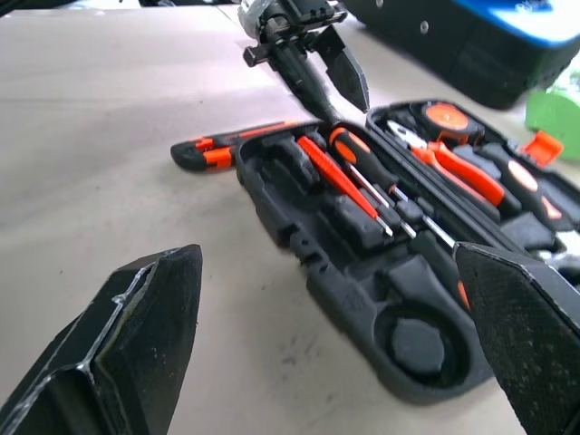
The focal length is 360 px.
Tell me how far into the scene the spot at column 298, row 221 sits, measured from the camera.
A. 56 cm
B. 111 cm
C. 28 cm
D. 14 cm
C
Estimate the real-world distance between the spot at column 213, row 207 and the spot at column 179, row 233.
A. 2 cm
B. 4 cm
B
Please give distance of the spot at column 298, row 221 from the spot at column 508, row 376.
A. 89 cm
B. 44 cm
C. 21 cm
C
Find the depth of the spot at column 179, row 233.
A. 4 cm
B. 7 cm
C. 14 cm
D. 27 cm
D
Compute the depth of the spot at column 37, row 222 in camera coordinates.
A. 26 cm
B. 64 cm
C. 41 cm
A
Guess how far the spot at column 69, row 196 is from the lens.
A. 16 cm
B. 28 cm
B
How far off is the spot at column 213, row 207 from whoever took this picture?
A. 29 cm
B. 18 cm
A
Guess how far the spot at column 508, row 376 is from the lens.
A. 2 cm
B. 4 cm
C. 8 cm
C
